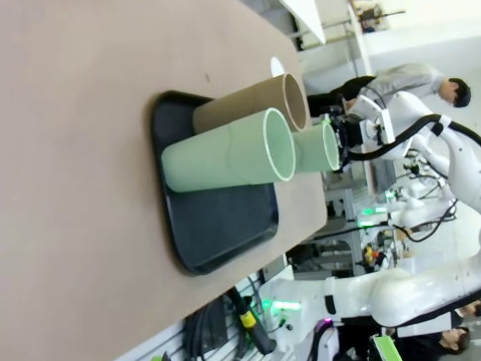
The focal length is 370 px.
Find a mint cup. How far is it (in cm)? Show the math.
Location: (317, 145)
Edge pixels: (315, 126), (318, 172)
Apparent size = √((318 − 315)² + (172 − 126)²) = 46 px
Real size ≈ 8.0 cm
Distance from the camera = focal length × real size / apparent size = 370 × 8.0 / 46 = 64.3 cm
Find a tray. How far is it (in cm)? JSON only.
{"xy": [218, 224], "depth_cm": 57.3}
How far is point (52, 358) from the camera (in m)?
0.29
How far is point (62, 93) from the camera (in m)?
0.33
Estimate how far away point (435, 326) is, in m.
2.10
